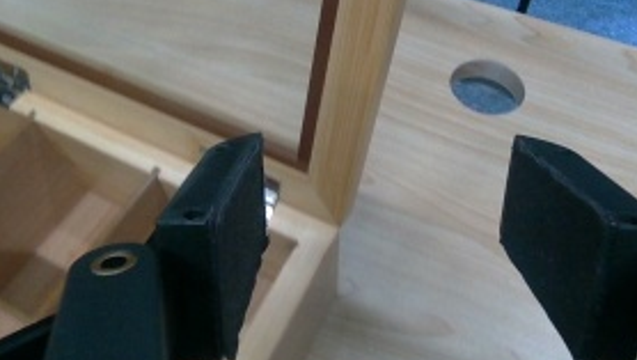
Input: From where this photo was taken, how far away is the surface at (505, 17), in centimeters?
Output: Around 36.4 cm.
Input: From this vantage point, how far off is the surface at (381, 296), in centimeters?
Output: Around 25.4 cm.
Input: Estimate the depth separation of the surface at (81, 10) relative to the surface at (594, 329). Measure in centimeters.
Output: Around 15.8 cm.
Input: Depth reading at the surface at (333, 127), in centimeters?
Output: Around 17.6 cm.
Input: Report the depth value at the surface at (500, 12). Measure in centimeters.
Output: Around 36.7 cm.
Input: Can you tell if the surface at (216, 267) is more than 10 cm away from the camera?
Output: No.
